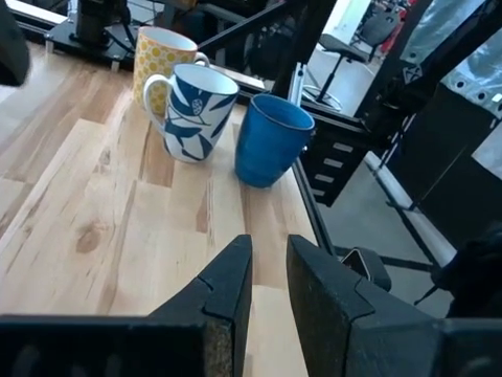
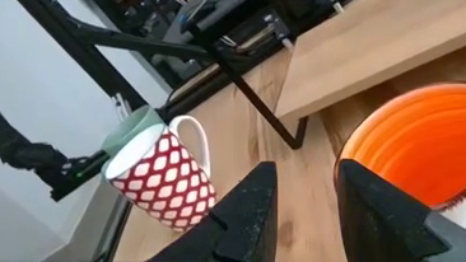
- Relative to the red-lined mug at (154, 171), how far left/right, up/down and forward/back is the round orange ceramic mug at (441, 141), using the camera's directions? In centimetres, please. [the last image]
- 21.1 centimeters right, 4.6 centimeters up and 19.0 centimeters back.
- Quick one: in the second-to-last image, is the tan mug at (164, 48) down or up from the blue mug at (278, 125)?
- Up.
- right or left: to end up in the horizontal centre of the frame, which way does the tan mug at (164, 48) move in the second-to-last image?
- Right.
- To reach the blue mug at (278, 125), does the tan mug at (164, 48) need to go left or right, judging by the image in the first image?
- Right.
